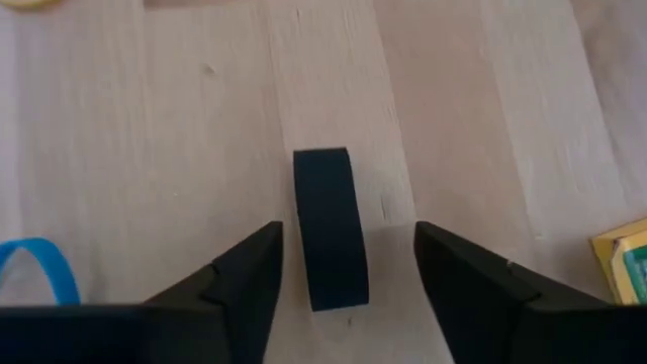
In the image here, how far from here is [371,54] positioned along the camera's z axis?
0.136 m

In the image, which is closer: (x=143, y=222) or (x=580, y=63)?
(x=143, y=222)

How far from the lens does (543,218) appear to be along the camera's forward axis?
0.438 ft

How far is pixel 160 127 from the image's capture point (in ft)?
0.403

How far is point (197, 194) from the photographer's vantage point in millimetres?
121

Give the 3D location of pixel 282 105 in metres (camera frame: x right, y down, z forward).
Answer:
(-0.016, -0.029, 0.129)

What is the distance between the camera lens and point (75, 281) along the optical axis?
4.41 inches

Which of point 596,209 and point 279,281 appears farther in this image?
point 596,209

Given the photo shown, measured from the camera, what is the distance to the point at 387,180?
129mm

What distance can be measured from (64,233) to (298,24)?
11.7cm

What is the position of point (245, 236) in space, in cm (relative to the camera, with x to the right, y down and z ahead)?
(-2.8, 2.1, 12.0)

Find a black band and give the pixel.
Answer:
(330,228)

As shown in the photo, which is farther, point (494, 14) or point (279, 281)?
point (494, 14)

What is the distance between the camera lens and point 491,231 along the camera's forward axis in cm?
13.1

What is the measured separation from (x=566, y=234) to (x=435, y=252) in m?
0.082

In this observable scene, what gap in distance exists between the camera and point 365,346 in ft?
0.391

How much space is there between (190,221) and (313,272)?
0.049m

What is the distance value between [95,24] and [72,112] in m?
0.036
